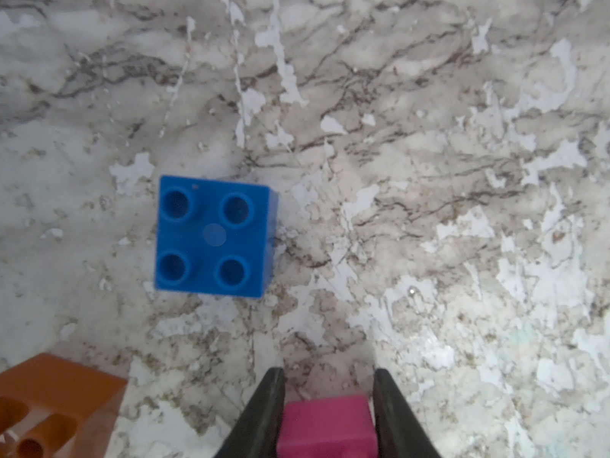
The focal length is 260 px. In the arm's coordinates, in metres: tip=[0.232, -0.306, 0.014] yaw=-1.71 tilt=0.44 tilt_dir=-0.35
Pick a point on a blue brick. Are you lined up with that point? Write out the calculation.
Blue brick: at (217, 218)
Spot straight below the gripper: (322, 371)
Error right in the image ≈ -0.032 m
Error up in the image ≈ 0.055 m
Image right, in the arm's axes = (cos(yaw), sin(yaw)) = (cos(-1.71), sin(-1.71)) = (-0.139, -0.990)
Image up, in the arm's axes = (-sin(yaw), cos(yaw)) = (0.990, -0.139)
Move = error right · image right + error up · image up = -0.032 · (-0.139, -0.990) + 0.055 · (0.990, -0.139) = (0.059, 0.024) m
Goal = tip + move = (0.232, -0.306) + (0.059, 0.024) = (0.291, -0.282) m
Distance to move = √(0.059² + 0.024²) = 0.064 m
Lined up (within 0.02 m)? 0.064 ≥ 0.02, so no
